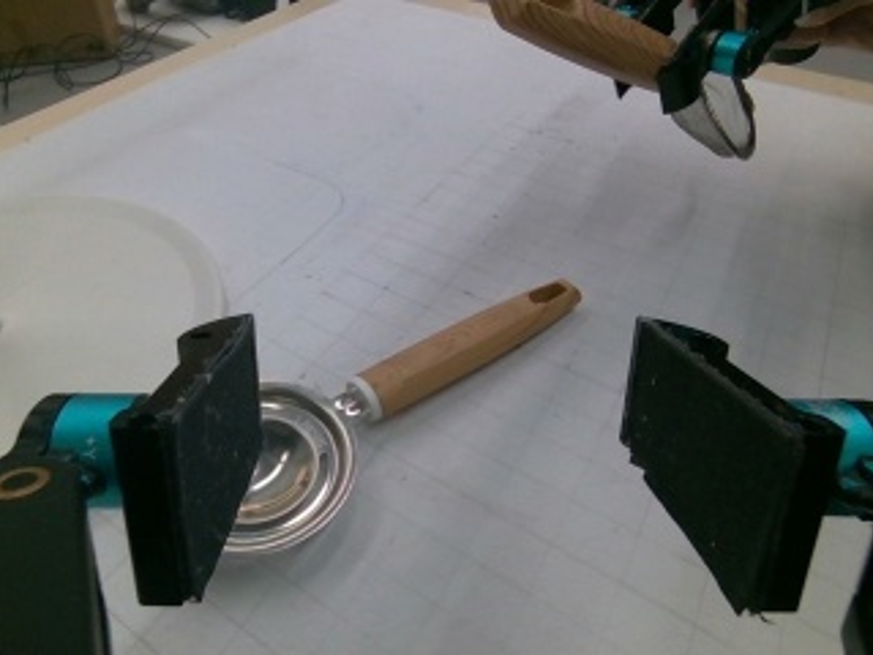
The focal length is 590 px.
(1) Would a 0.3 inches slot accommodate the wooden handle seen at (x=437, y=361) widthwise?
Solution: no
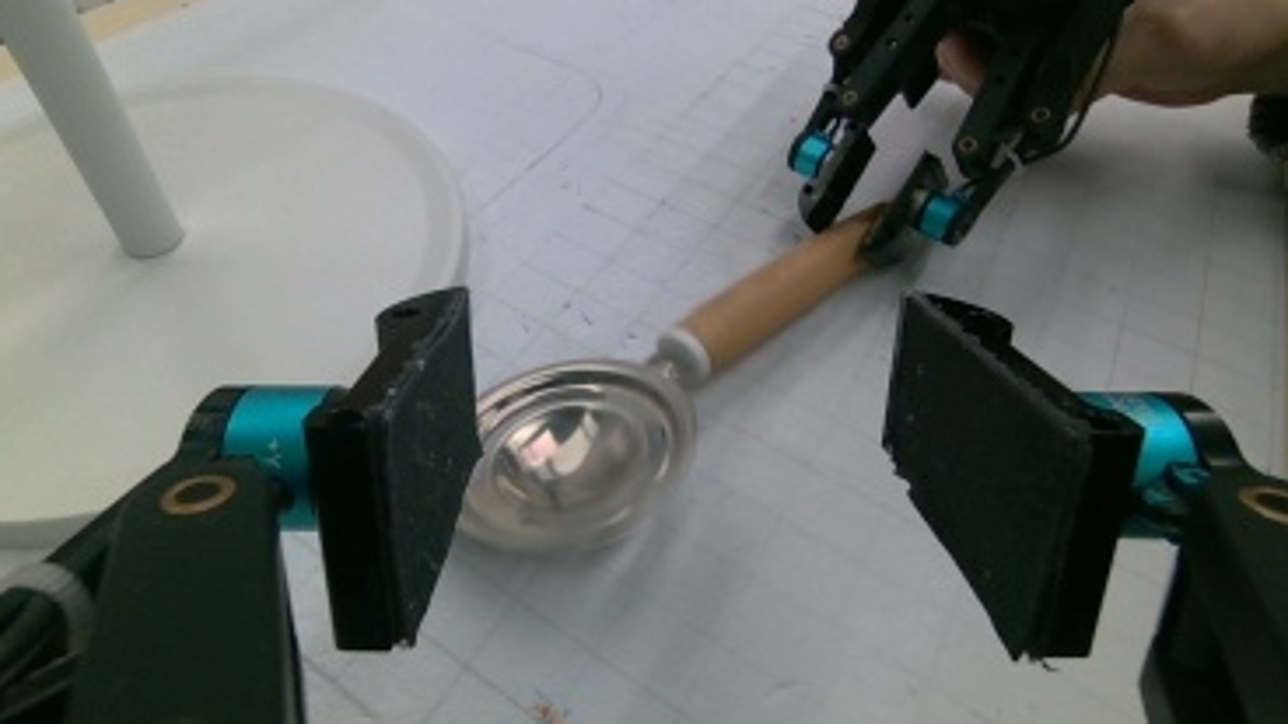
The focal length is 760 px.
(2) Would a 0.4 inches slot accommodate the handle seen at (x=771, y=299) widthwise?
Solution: no
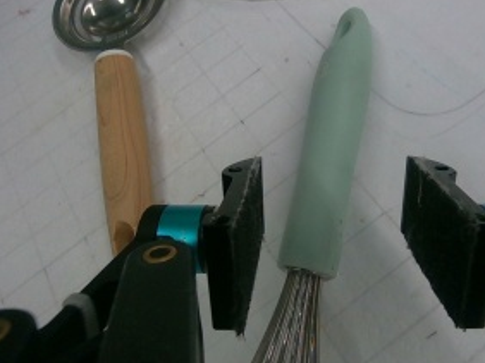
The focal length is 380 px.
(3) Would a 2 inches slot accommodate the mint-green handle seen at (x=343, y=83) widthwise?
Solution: yes
